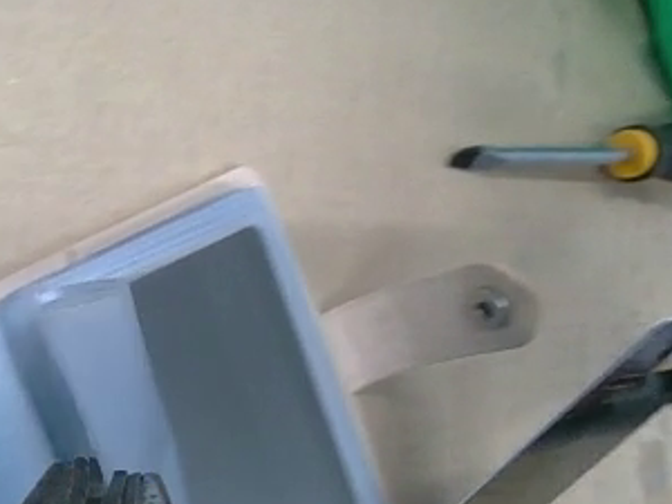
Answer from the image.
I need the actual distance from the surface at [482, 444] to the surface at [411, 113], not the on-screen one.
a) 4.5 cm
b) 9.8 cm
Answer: b
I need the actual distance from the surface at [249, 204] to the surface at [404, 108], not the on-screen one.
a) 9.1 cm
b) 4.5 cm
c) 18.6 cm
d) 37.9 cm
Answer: a
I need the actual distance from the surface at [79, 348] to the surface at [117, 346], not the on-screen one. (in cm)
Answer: 0.8 cm.
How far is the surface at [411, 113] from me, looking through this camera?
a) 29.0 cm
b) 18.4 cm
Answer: a
